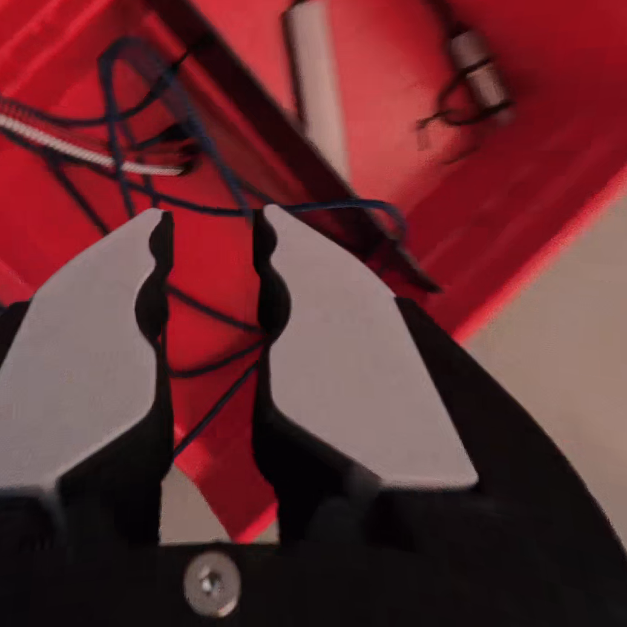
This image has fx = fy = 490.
### From where this photo was taken, how far away is the slim silver rectangular hub located at [316, 66]?
10.0 inches

### Is it the case that pixel [39, 19] is closer to the camera than pixel [469, 468]? Return a boolean.
False

### How far is pixel [252, 569] from where the picture was taken?
2.2 inches

### What's the depth of pixel [380, 136] in this frame?
11.2 inches

### Range to pixel [500, 613]?
2.3 inches

### How far away from the viewer does pixel [466, 113] sit?
11.6 inches

### Where along the depth axis is pixel [331, 498], counting from the camera?
2.9 inches

### Calculate the distance from the slim silver rectangular hub located at [316, 66] to pixel [466, 113].
3.8 inches

